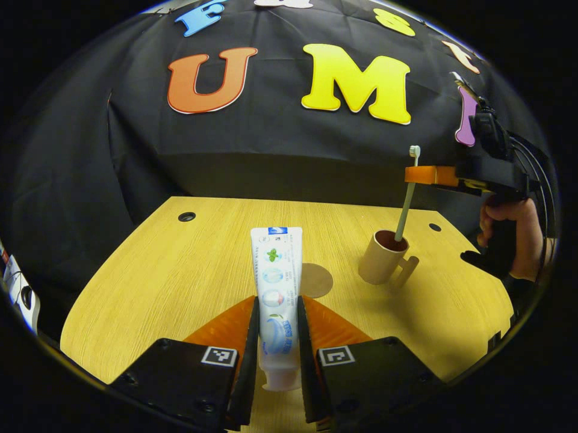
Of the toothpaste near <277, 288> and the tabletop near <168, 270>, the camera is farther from the tabletop.
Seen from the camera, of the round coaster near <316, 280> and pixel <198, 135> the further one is pixel <198, 135>.
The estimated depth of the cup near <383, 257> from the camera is 12 in.
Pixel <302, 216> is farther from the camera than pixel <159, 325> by 13 in.
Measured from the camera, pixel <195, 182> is 22 in away.
